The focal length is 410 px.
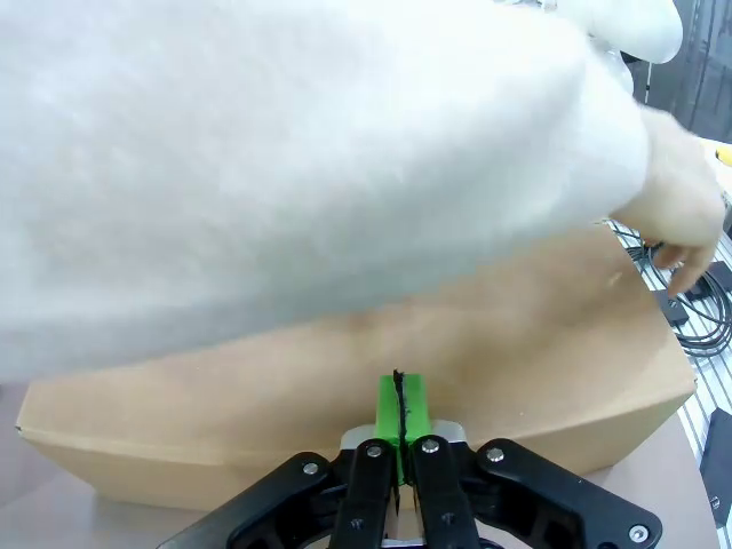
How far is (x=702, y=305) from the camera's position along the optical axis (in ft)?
1.636

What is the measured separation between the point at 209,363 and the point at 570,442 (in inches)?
6.88

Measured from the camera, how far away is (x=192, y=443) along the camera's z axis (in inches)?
6.07

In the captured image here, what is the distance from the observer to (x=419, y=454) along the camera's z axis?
0.316 feet

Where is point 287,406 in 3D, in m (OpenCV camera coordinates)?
(-0.032, 0.054, 0.167)

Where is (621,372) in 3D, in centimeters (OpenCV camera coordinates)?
(12.5, 4.5, 17.0)

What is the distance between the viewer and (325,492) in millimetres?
91

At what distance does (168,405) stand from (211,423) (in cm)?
2.3

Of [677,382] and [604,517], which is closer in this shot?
[604,517]

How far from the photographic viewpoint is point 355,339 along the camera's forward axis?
19.2 cm

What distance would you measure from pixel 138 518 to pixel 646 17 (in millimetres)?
764

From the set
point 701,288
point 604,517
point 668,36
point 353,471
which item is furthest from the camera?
point 701,288

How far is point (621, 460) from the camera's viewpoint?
0.224 meters

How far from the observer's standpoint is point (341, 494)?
93 mm

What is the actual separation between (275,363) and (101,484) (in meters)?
0.145

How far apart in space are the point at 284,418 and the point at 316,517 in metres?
0.073

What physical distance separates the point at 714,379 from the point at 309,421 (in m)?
0.570

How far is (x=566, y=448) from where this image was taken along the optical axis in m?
0.176

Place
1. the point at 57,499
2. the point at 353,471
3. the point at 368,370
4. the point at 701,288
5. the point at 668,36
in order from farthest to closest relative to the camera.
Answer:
1. the point at 701,288
2. the point at 668,36
3. the point at 57,499
4. the point at 368,370
5. the point at 353,471

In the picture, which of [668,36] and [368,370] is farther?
[668,36]

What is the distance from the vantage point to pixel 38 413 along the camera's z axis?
0.509ft

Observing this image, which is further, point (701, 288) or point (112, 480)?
point (701, 288)

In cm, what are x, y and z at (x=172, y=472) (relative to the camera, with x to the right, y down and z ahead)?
(-8.7, 8.9, 16.1)
